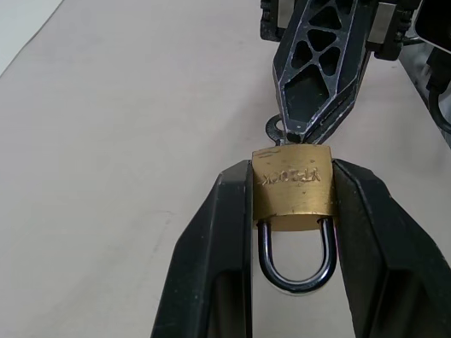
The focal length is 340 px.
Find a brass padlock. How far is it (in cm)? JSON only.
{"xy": [293, 187], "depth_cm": 9.2}
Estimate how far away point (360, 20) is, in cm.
12.3
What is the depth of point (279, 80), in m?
0.112
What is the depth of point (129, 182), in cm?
22.4
